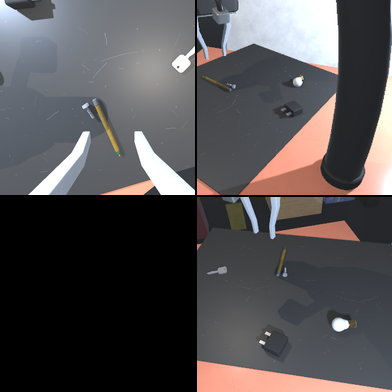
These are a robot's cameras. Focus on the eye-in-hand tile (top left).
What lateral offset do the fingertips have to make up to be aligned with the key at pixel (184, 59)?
My estimate is 4.4 inches right.
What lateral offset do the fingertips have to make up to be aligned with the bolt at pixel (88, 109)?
My estimate is 1.6 inches left.
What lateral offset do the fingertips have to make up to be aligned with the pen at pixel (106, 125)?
My estimate is 0.4 inches left.
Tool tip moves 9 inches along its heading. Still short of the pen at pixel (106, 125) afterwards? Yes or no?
No.
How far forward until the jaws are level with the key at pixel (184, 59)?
Something like 4.2 inches.
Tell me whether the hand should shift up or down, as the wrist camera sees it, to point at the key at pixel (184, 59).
The gripper should go up.
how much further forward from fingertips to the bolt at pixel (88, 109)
Something like 4.2 inches.
